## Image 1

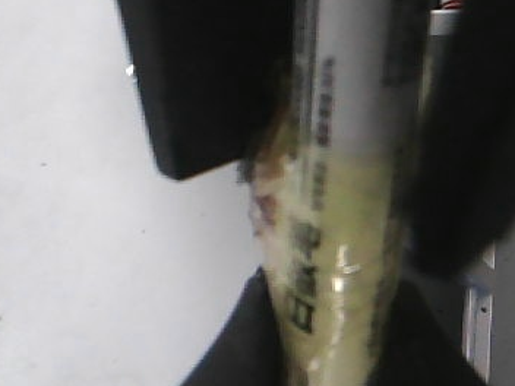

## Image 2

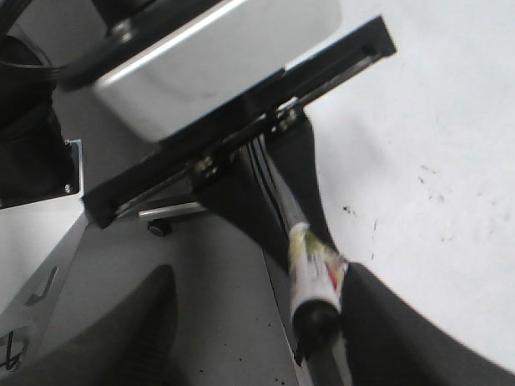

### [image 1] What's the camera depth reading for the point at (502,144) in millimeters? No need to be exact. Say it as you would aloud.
sixty-eight millimetres

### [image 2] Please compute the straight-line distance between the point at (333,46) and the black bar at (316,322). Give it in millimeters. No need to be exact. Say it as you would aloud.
one hundred nineteen millimetres

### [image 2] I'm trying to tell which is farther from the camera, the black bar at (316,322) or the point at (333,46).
the point at (333,46)

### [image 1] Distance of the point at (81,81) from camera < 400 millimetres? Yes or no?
yes

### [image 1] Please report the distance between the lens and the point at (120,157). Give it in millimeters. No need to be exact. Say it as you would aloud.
one hundred eighty-four millimetres

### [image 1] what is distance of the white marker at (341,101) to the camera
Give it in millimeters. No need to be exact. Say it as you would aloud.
seventy-five millimetres

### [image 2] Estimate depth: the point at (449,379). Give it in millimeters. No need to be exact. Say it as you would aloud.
sixty-four millimetres

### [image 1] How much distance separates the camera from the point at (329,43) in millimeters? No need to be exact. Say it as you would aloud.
seventy-two millimetres

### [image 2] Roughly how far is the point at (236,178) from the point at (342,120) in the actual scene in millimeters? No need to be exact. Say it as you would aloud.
one hundred seventy-two millimetres

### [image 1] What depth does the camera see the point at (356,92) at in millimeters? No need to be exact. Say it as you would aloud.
seventy-four millimetres

